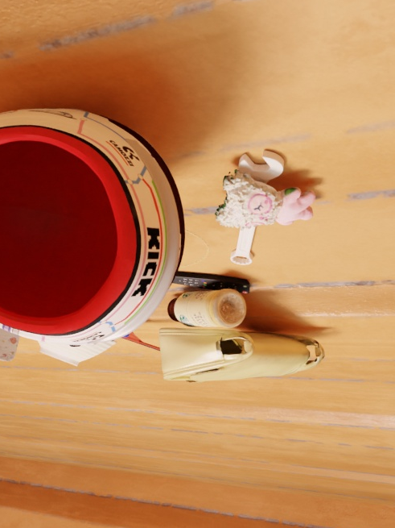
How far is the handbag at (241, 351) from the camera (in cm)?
118.1
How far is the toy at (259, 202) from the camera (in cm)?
81.5
